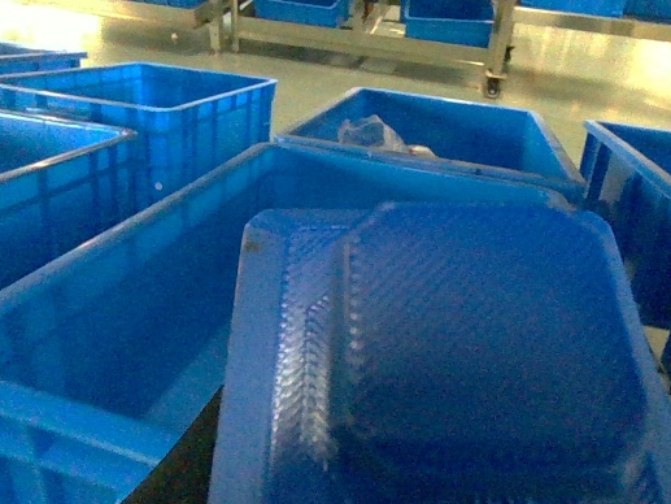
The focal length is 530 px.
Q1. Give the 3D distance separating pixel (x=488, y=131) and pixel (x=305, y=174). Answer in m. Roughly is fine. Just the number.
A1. 0.50

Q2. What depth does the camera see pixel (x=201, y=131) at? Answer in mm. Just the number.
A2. 783

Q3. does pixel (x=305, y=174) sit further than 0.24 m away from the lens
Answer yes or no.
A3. Yes.

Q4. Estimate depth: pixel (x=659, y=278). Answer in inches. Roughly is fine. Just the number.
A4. 22

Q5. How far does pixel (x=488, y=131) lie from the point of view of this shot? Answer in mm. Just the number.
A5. 961

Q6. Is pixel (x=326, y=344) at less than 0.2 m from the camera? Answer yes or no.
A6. Yes.

